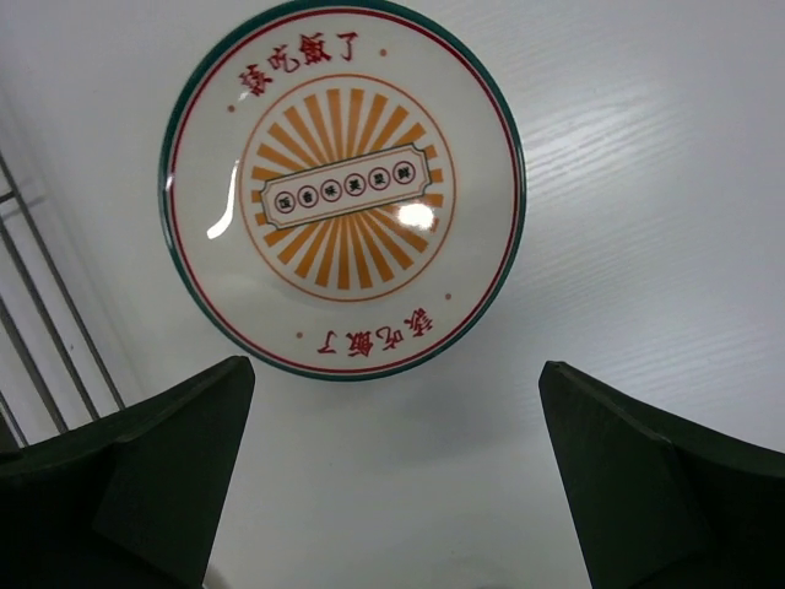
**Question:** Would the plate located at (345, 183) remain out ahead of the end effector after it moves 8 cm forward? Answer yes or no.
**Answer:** yes

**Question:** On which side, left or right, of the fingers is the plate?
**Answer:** left

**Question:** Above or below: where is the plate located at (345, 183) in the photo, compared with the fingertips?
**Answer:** above

